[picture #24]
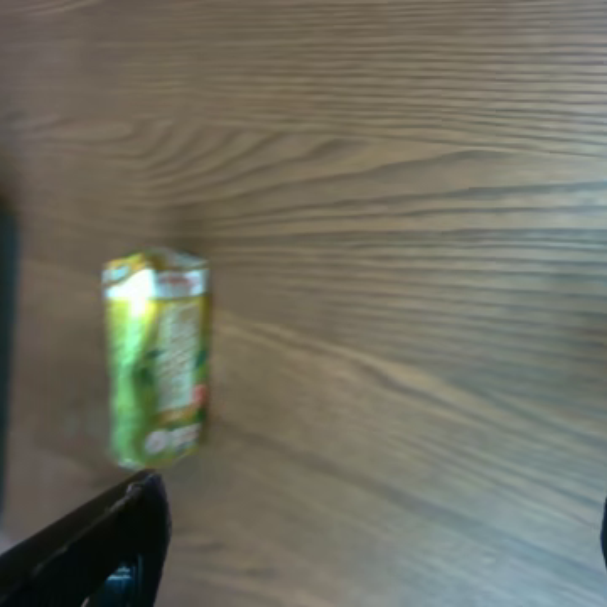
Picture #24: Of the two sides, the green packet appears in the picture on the left.
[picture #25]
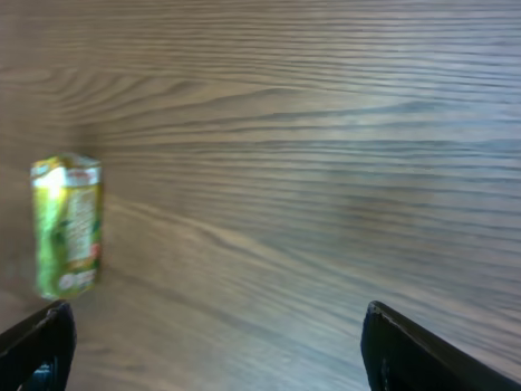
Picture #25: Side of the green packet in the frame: left.
